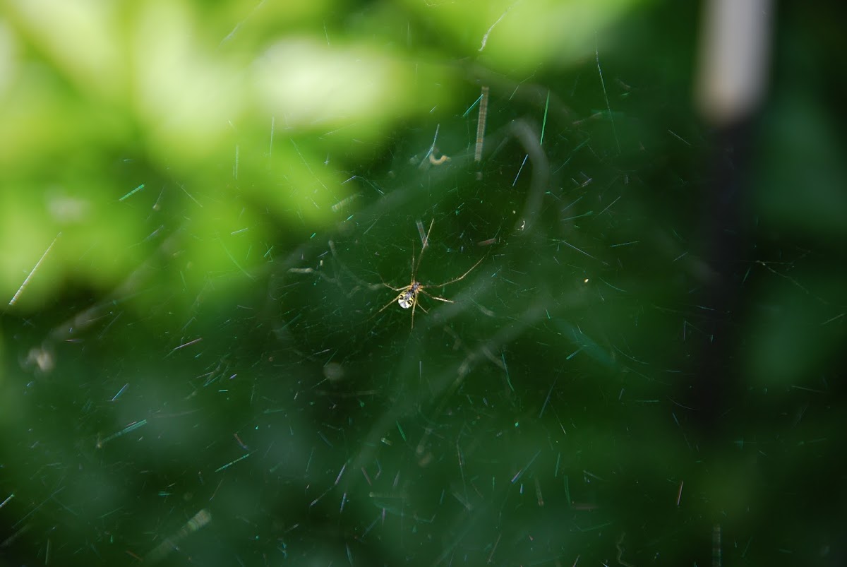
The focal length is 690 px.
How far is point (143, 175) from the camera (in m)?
0.111
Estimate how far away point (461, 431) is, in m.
0.119
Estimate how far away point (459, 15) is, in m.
0.108
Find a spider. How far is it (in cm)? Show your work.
Pixel: (418, 287)
Edge pixels: (375, 316), (480, 258)
Size in pixels = √((480 - 375)² + (316 - 258)²) = 120 px
Physical size ≈ 2.0 cm
Depth = focal length × physical size / size in pixels = 690 × 2.0 / 120 = 11.5 cm
